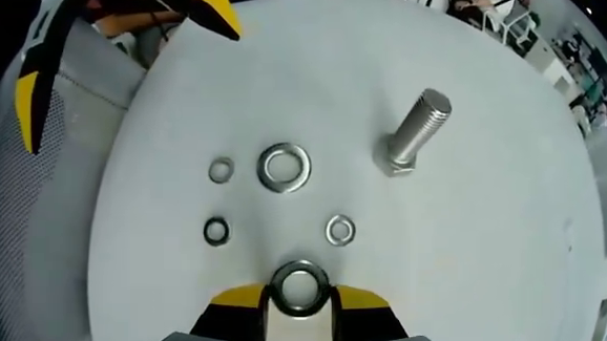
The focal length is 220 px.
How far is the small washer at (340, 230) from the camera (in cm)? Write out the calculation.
True span ≈ 1.9 cm
Edges: (340, 214), (340, 246)
Span in the image = 246 − 214 = 32 px
Distance = focal length × true span ÷ span in the image = 220 × 1.9 ÷ 32 = 13.1 cm
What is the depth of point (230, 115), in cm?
16.2
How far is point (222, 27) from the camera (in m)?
0.110
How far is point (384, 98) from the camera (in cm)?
16.6
